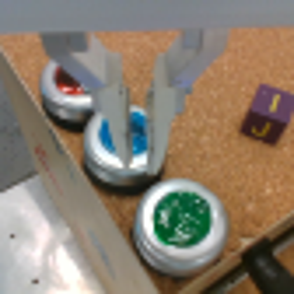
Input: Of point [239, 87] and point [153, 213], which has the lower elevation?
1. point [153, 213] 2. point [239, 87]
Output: 2
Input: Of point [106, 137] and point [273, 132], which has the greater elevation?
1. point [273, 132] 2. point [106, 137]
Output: 2
